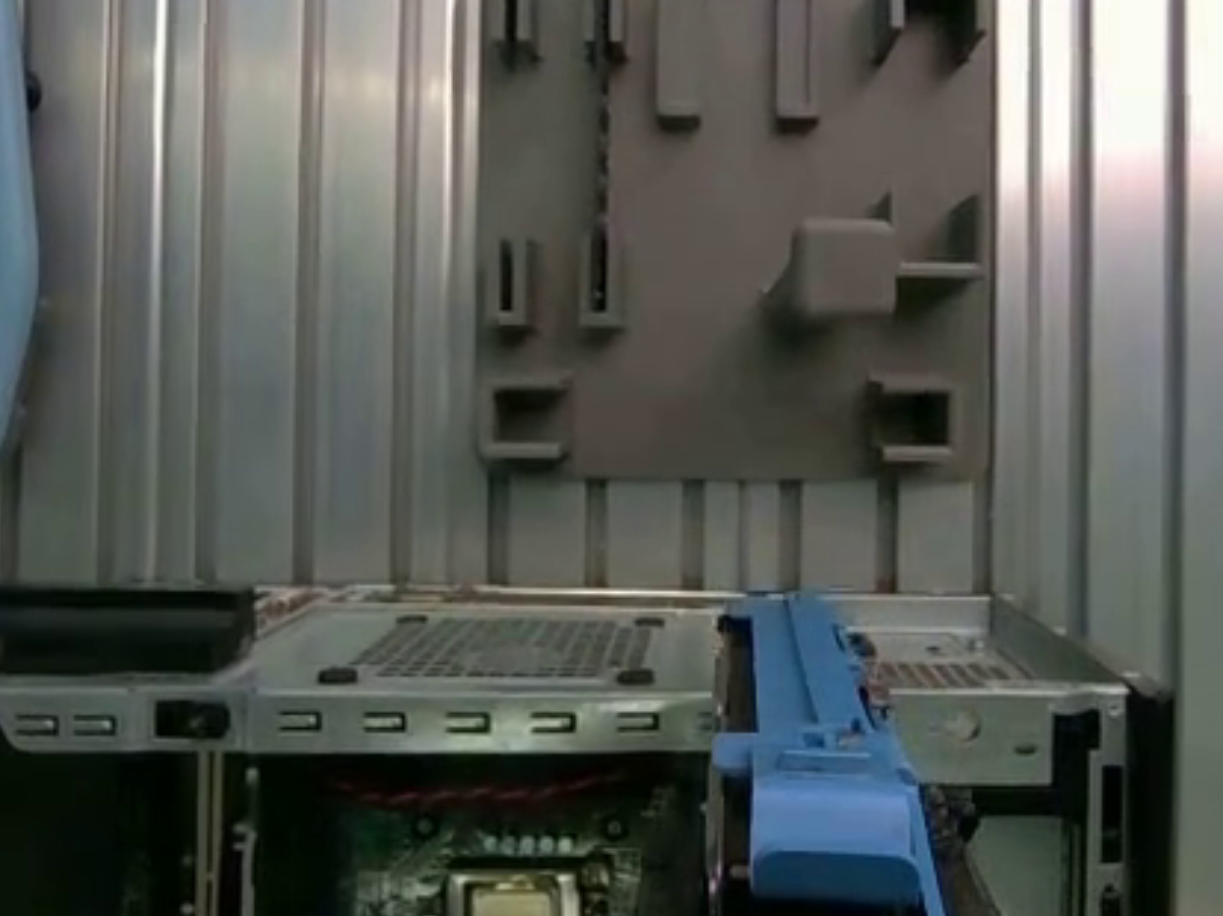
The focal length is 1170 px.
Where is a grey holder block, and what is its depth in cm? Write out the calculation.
Pixel: (740, 134)
Edges: (480, 211), (991, 211)
Size in pixels = 991 - 480 = 511 px
Physical size: about 20.0 cm
Depth = focal length * physical size / size in pixels = 1170 * 20.0 / 511 = 45.8 cm
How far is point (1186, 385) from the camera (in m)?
0.484
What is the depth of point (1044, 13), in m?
0.484
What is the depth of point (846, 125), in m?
0.469
